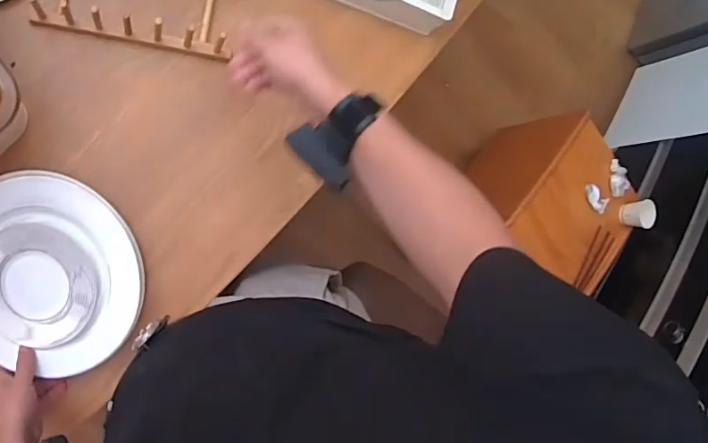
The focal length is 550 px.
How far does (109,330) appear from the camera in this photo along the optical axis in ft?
1.99

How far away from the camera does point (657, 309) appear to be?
3.749 feet

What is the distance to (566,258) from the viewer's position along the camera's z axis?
1.31m

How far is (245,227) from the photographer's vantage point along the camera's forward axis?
69.4 centimetres

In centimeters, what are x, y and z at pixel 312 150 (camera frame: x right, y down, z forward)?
(-3.9, -6.7, 51.6)

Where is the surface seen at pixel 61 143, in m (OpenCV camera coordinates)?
(-0.358, -0.086, 0.603)

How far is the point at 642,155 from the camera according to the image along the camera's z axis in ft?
5.10

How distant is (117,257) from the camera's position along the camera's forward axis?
0.61 m

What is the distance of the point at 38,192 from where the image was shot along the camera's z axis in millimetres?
573

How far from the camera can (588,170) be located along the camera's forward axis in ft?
4.31

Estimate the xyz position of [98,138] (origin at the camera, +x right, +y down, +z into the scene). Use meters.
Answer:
(-0.311, -0.095, 0.616)

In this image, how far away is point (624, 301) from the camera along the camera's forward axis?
1.36 metres
